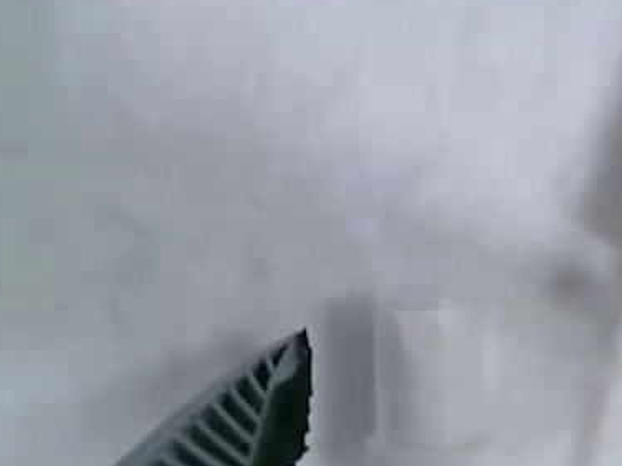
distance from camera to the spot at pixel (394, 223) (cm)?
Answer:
13.0
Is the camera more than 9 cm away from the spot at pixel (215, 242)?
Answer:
Yes.
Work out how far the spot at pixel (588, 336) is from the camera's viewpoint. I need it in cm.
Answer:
12.8
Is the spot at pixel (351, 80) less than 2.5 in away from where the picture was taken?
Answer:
No.
